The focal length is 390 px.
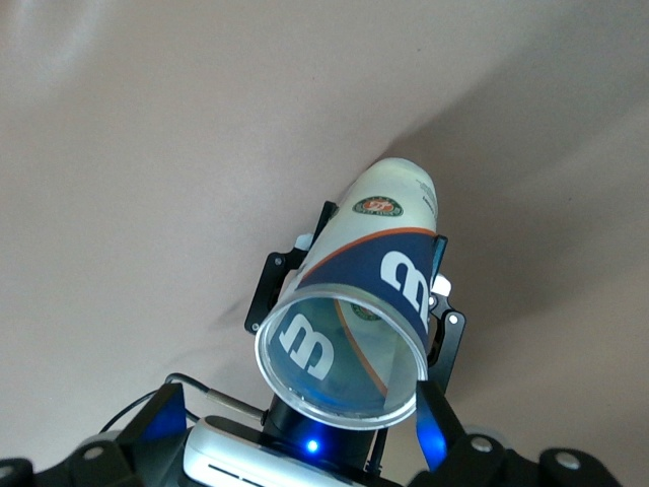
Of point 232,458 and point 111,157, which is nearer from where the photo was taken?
point 232,458

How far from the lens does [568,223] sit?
0.313 metres

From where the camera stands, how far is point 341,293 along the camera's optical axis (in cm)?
15.3

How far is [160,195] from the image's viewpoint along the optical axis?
0.394 metres

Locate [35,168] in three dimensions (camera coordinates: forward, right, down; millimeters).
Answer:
(418, -313, -82)

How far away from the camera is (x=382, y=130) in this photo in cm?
31.4

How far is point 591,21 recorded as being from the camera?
0.815ft

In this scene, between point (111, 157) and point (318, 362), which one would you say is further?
point (111, 157)

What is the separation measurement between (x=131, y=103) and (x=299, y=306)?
0.286 meters

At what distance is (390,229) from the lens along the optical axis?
7.76 inches

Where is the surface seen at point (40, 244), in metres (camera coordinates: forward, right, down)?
(0.473, -0.349, -0.001)

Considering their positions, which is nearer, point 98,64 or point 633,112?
point 633,112

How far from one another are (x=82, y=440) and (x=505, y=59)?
2.783ft

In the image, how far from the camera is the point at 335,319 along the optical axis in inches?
7.41

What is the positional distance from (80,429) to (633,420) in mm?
802

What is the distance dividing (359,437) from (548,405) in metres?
0.305

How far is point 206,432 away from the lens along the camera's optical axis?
0.194 m

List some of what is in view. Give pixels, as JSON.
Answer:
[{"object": "upright can", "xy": [357, 306]}]
